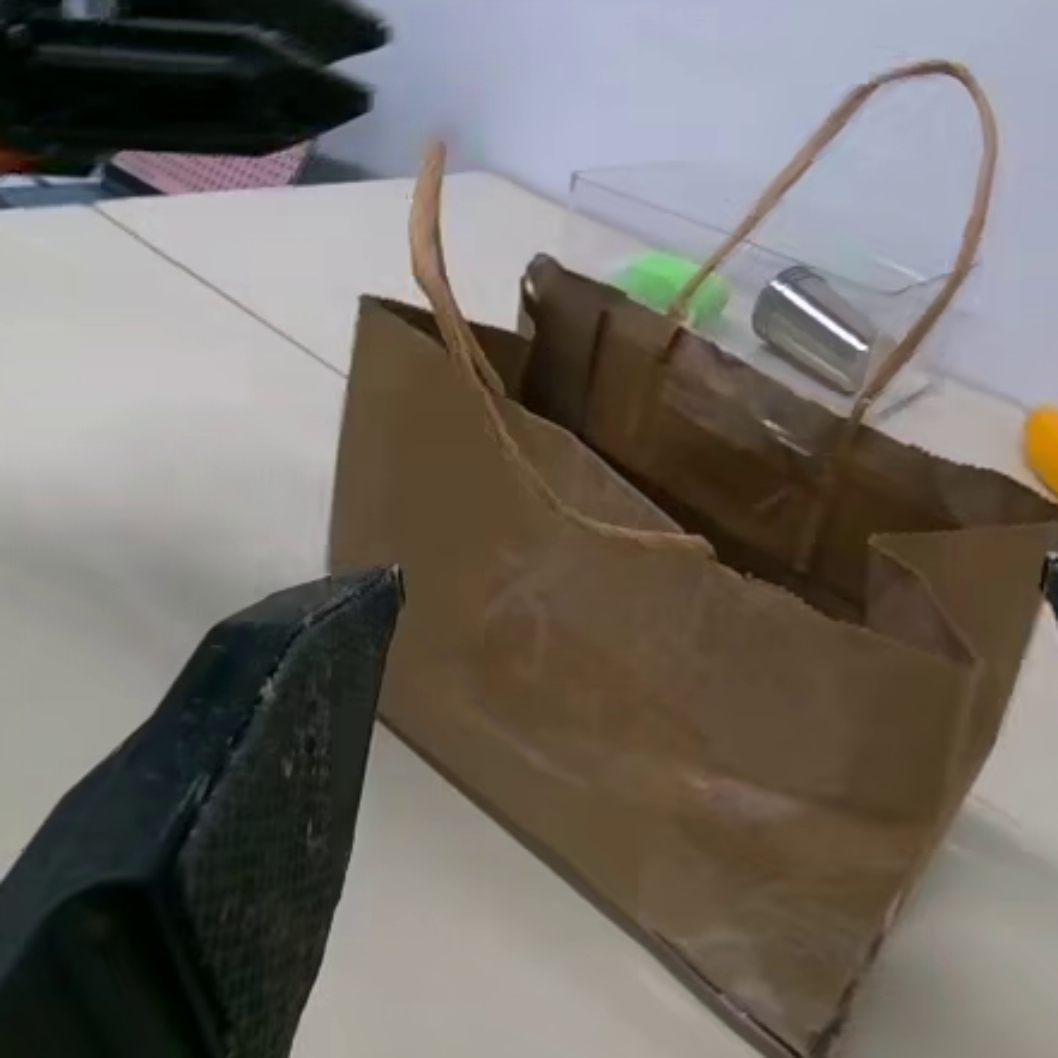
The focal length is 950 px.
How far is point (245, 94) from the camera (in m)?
0.191
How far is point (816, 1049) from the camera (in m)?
0.237
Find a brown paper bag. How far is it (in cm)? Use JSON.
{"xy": [730, 716], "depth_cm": 22.7}
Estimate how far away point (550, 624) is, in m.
0.252
